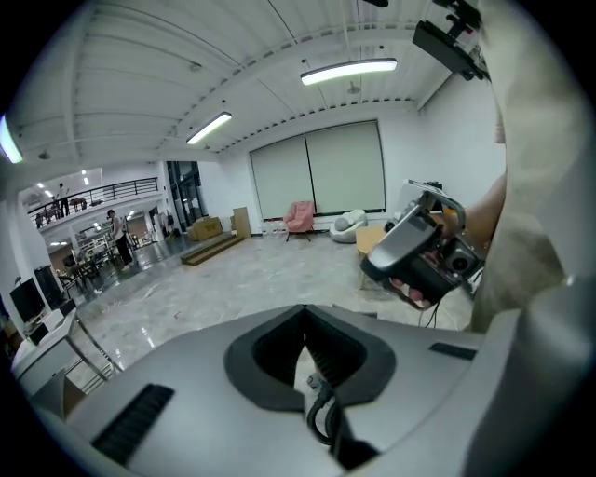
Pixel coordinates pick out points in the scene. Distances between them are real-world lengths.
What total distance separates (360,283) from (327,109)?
3644mm

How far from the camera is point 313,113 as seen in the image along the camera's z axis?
267.1 cm

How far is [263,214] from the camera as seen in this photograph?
418.6 cm

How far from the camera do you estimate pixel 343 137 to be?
283.7cm

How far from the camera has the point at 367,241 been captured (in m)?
1.50

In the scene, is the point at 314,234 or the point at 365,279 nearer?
the point at 365,279

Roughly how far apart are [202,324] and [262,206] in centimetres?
348.6

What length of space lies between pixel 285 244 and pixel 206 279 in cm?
179.0

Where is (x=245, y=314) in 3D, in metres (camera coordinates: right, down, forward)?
(-0.584, 0.805, 1.324)

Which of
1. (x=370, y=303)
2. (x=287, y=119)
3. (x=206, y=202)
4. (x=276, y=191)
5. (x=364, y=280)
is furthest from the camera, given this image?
(x=206, y=202)

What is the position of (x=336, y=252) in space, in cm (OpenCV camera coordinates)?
(62.4, 25.9, 240.7)

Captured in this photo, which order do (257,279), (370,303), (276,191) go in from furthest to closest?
1. (276,191)
2. (257,279)
3. (370,303)

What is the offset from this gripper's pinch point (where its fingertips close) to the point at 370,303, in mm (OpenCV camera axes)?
(663, 579, 1106)

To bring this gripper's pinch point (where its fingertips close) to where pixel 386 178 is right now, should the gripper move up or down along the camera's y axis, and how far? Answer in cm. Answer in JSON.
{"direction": "up", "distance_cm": 139.4}

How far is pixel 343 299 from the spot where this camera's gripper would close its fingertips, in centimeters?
143.6

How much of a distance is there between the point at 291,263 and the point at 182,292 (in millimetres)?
1870

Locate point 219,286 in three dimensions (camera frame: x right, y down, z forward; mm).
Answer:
(-1220, 725, 1880)

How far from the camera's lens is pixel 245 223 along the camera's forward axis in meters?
4.29

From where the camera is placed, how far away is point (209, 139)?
2.68m

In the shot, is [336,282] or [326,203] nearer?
[336,282]

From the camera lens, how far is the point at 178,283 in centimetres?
203.1

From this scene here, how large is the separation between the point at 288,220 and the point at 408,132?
11.272 ft

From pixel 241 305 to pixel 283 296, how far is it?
500 millimetres

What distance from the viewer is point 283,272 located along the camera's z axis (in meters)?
2.06

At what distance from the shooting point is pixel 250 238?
14.213 ft

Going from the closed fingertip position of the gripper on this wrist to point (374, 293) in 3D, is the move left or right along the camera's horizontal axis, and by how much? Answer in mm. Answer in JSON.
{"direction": "right", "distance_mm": 768}

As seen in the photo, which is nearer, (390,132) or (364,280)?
(364,280)
